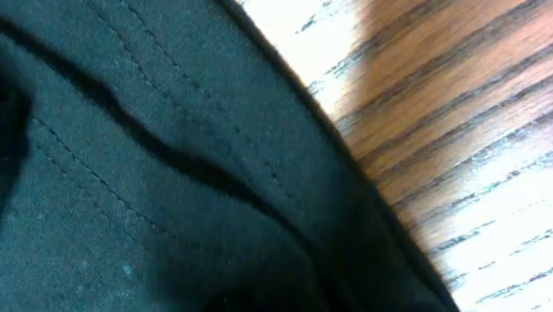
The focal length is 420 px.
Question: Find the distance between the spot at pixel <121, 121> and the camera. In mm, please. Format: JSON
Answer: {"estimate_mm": 79}

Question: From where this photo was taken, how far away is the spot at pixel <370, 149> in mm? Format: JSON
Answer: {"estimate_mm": 79}

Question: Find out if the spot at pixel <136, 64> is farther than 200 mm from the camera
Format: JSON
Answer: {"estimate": false}

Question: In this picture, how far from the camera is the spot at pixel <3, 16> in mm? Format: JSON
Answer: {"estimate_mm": 75}

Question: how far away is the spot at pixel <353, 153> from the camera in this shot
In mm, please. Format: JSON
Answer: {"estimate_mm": 79}

